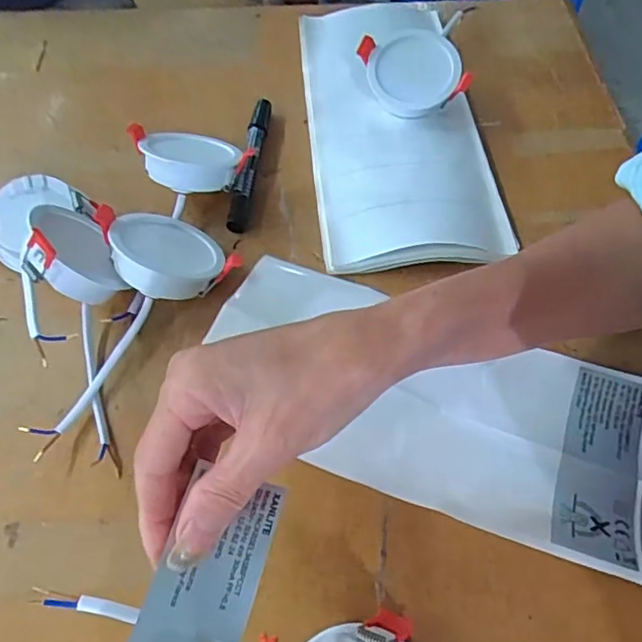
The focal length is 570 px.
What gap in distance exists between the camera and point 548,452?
1.036 feet

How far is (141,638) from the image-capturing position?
205 mm

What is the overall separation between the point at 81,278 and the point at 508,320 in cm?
23.8

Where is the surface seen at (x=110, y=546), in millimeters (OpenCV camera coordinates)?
(-110, 118, 299)

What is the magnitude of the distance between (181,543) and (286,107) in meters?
0.387

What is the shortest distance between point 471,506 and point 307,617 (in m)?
0.098

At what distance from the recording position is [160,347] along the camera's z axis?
36.3 centimetres

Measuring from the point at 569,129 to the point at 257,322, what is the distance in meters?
0.316

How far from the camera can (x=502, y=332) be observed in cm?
27.5

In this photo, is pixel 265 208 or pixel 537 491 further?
pixel 265 208

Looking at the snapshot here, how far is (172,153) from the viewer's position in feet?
1.318

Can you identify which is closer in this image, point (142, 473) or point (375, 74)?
point (142, 473)

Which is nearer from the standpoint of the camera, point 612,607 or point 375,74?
point 612,607

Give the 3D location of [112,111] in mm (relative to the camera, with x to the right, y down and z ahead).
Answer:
(-184, -185, 504)

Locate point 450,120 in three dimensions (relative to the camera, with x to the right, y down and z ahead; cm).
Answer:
(10.3, -16.0, 45.5)

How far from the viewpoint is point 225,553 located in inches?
8.90

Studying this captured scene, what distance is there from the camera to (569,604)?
0.924 feet

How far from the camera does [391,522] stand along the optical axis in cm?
30.2

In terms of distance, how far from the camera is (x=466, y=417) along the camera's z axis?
0.331 metres

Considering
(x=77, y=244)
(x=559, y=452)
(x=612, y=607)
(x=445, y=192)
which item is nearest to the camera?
(x=612, y=607)

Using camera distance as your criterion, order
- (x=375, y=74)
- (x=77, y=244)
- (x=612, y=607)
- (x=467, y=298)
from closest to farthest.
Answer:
1. (x=467, y=298)
2. (x=612, y=607)
3. (x=77, y=244)
4. (x=375, y=74)

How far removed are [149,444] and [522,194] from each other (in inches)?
13.33
